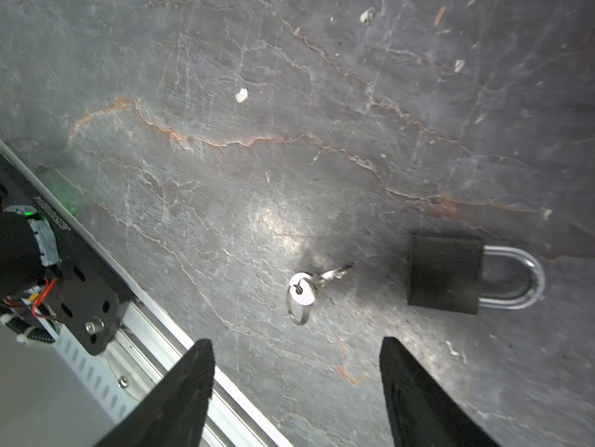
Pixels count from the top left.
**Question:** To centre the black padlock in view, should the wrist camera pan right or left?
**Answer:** right

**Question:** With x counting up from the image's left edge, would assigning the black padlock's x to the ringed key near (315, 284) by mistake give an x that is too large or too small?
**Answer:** too large

